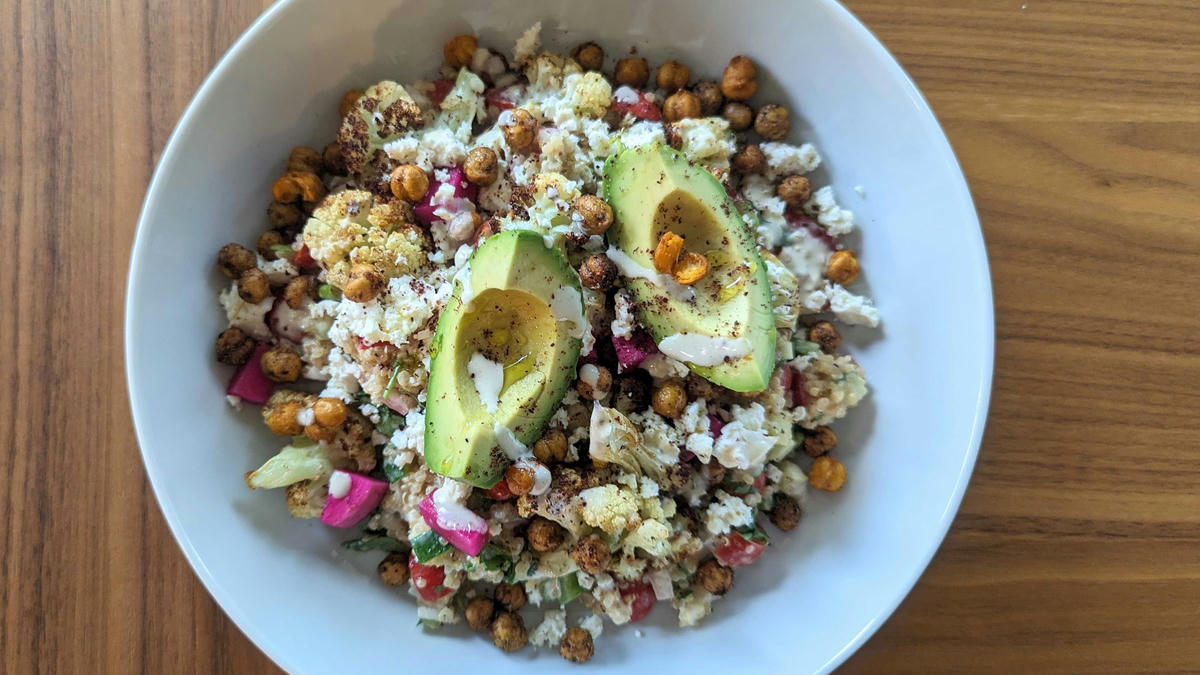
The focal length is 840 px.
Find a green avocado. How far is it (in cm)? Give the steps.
Pixel: (502, 357)
Edges: (461, 479), (540, 234)
Size in the image = √((540 - 461)² + (479 - 234)²) = 257 px
True size ≈ 8.2 cm
Depth = focal length × true size / size in the image = 840 × 8.2 / 257 = 26.8 cm
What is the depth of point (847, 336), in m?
0.323
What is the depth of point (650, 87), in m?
0.329
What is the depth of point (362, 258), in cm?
28.4
